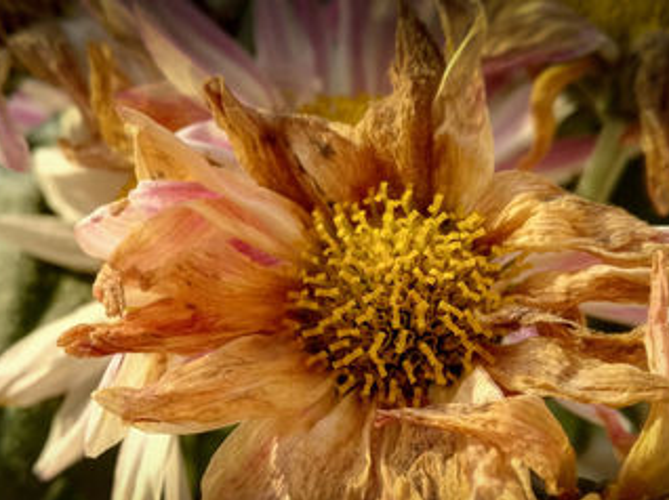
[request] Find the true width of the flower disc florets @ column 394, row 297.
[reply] 1.8 cm
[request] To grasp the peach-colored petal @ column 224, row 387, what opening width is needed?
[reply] 0.6 cm
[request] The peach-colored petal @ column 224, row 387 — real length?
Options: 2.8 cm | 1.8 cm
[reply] 1.8 cm
